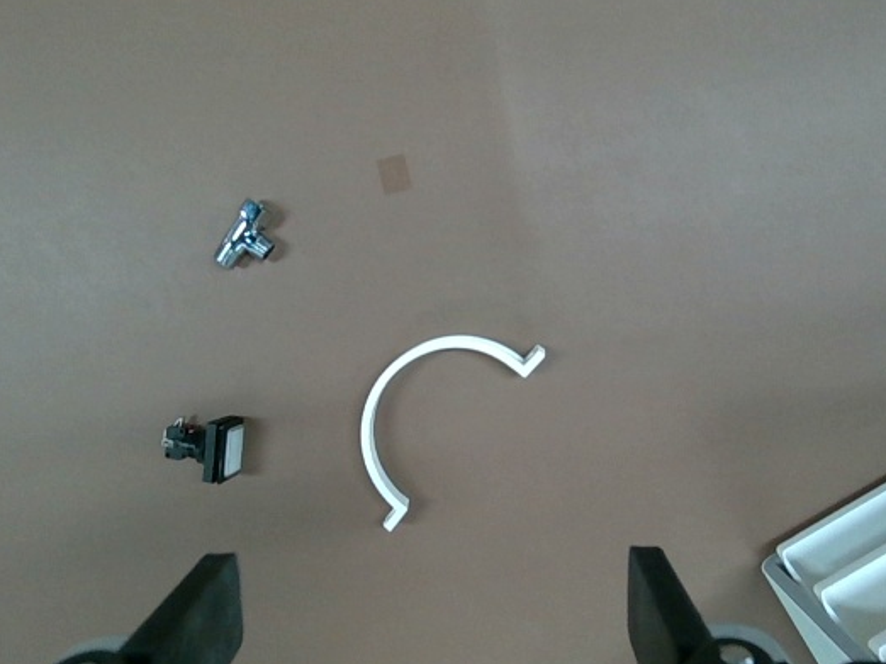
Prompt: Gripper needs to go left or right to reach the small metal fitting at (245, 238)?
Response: Confirmed: left.

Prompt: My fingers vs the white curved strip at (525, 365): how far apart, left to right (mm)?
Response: Estimate: 48 mm to the right.

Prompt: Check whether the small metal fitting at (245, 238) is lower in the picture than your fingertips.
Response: No.

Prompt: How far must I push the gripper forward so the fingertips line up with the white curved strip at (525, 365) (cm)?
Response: It's 37.3 cm.

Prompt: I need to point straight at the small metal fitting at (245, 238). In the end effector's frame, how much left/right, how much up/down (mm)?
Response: Move 181 mm to the left and 91 mm up.

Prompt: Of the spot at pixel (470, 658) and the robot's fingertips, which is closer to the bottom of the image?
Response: The spot at pixel (470, 658) is nearer the bottom of the image than the robot's fingertips.

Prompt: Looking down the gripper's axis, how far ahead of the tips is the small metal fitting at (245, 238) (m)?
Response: 0.380 m or so.

